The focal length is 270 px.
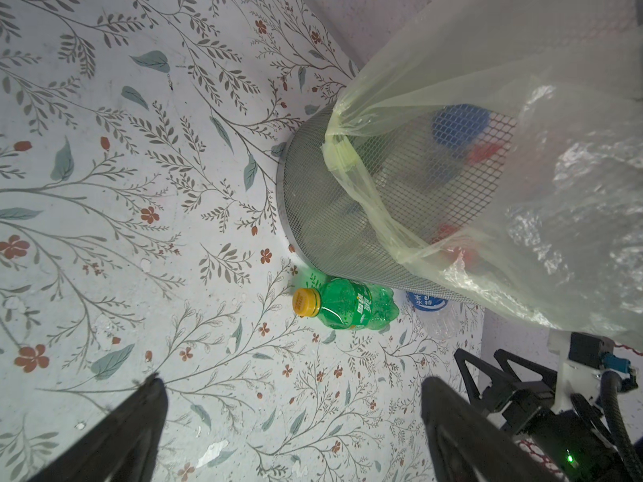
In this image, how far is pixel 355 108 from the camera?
19.8cm

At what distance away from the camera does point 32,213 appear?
0.181 metres

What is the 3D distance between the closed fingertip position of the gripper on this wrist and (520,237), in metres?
0.119

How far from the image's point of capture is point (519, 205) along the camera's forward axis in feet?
0.420

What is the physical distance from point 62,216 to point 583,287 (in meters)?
0.325

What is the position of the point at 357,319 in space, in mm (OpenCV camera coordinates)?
(41, 88, 325)

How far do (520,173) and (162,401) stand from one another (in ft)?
0.534

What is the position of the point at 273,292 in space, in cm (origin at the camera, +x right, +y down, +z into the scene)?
(-5.8, 5.6, 31.3)

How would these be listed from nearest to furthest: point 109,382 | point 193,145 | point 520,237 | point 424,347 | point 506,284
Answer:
point 520,237
point 506,284
point 109,382
point 193,145
point 424,347

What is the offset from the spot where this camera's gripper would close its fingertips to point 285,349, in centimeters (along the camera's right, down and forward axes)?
(-3.8, 7.1, 22.5)

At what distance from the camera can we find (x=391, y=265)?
237mm

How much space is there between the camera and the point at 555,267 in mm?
133

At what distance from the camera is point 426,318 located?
0.529 m

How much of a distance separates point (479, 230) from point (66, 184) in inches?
11.21

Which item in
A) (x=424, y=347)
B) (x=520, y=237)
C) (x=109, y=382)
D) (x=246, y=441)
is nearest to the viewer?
(x=520, y=237)

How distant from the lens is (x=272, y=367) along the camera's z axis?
0.309 metres

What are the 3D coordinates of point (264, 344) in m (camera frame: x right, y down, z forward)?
(-0.066, 0.110, 0.303)

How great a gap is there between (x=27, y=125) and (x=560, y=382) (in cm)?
56.0

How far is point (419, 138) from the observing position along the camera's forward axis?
174 mm

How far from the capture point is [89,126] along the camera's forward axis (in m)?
0.204

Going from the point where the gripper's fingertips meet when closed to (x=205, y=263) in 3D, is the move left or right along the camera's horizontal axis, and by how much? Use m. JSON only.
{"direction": "left", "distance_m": 0.109}

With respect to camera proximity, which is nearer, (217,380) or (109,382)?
(109,382)

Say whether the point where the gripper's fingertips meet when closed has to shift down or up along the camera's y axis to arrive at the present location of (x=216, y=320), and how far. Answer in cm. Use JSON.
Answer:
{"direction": "down", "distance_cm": 2.6}

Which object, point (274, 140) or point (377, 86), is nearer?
point (377, 86)

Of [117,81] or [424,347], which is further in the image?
[424,347]

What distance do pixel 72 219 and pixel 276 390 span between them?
0.255 meters

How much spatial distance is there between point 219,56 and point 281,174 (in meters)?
0.131
